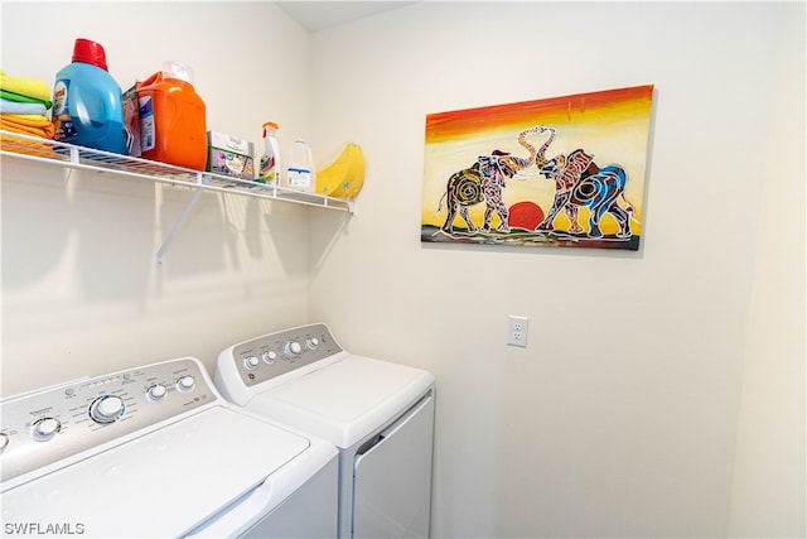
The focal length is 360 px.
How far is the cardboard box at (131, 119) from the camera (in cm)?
102.0
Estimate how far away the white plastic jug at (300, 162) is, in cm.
151.5
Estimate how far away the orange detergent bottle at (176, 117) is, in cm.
100.6
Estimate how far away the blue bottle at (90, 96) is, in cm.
86.9
